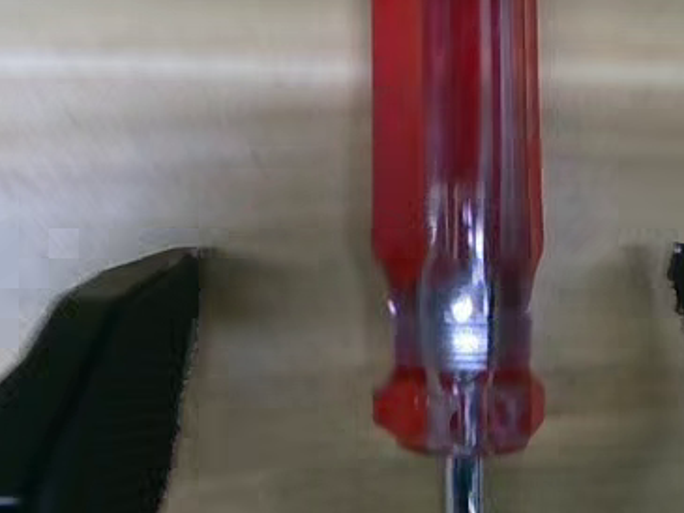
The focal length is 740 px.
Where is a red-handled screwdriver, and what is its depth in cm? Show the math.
Location: (454, 124)
Edges: (373, 223), (542, 222)
Size in the image = sqrt((542 - 373)^2 + (223 - 222)^2) = 169 px
True size ≈ 2.2 cm
Depth = focal length * true size / size in the image = 740 * 2.2 / 169 = 9.6 cm
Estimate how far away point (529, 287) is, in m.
0.096
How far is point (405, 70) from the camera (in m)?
0.096
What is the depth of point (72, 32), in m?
0.104
